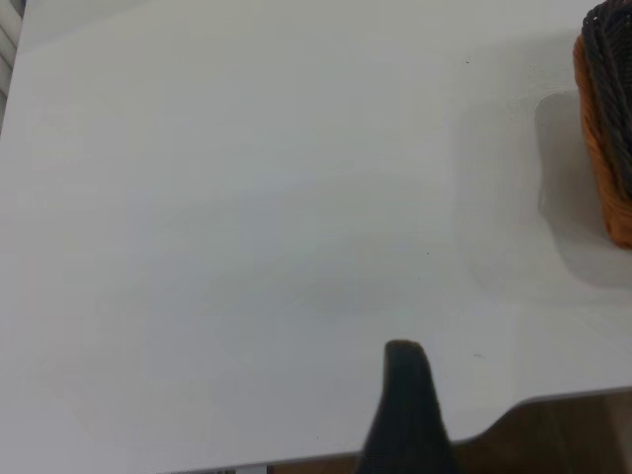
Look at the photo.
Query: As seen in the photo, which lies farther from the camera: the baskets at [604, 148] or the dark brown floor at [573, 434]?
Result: The dark brown floor is farther.
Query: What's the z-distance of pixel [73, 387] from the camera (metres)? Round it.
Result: I'd say 0.49 m.
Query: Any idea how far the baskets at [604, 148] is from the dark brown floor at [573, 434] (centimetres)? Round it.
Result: Somewhere around 82 cm.
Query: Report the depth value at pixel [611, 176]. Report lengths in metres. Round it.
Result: Depth: 0.44 m.
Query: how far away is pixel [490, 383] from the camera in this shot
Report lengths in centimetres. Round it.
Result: Approximately 47 cm.
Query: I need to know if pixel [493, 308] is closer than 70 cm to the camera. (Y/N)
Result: Y
